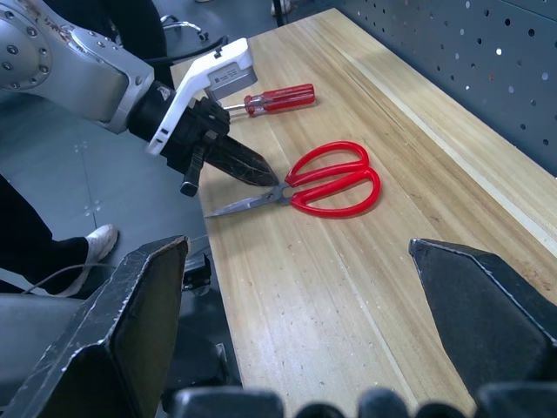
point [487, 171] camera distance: 0.283 meters
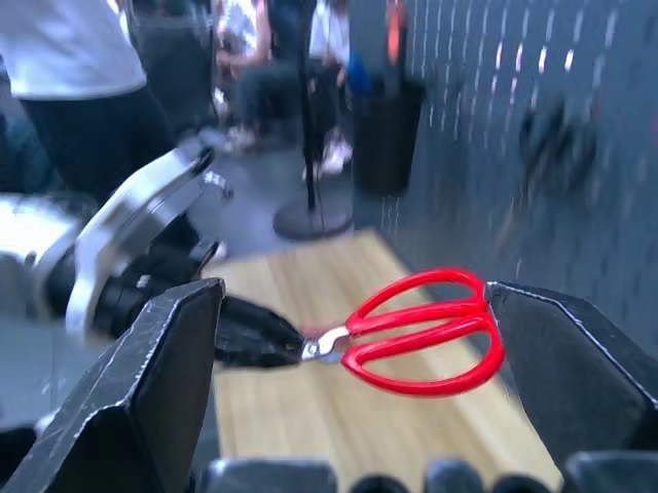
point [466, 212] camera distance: 0.419 meters
